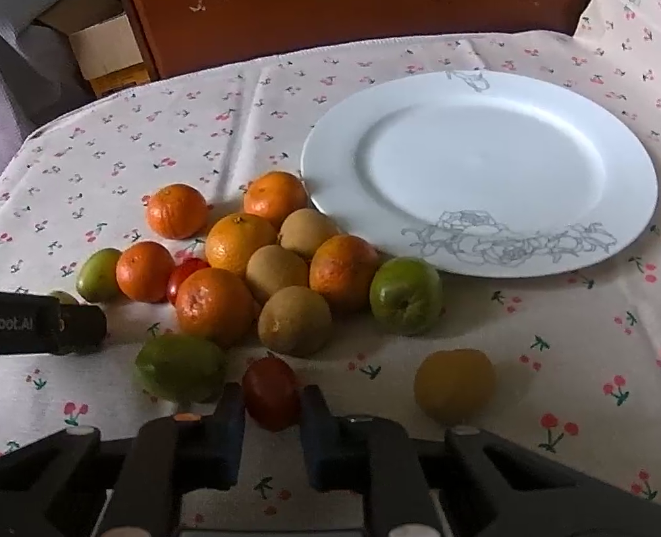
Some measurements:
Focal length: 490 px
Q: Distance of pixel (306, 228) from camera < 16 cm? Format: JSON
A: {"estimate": false}
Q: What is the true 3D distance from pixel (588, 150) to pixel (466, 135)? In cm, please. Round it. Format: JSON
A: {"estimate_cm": 8}
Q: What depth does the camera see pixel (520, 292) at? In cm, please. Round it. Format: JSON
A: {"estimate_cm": 20}
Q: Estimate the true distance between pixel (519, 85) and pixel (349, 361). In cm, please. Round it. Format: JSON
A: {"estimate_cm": 24}
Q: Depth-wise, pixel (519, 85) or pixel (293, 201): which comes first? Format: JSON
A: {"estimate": "pixel (293, 201)"}
